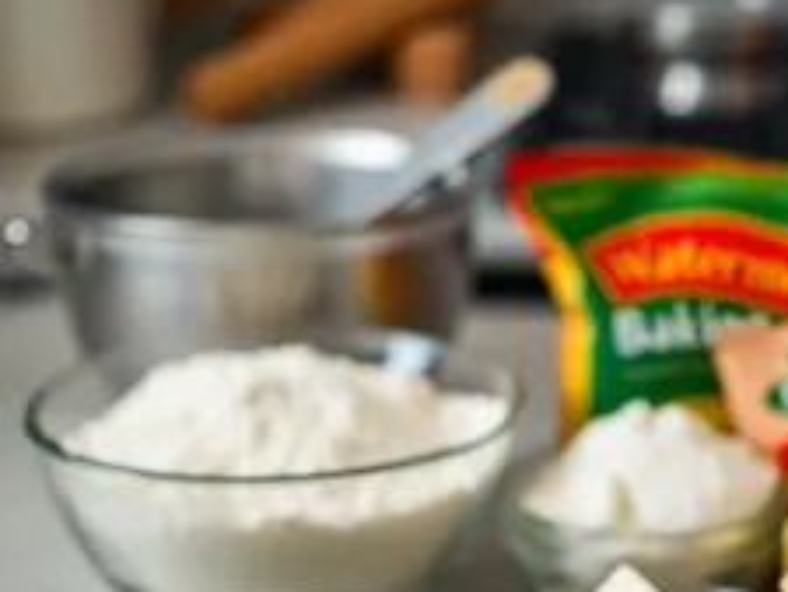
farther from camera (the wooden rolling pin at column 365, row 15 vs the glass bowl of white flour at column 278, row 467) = the wooden rolling pin
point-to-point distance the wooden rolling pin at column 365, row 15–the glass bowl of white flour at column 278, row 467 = 2.0 feet
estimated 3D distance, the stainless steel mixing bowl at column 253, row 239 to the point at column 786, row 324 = 0.6 feet
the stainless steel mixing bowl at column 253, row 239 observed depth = 4.4 feet
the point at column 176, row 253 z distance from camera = 4.4 feet
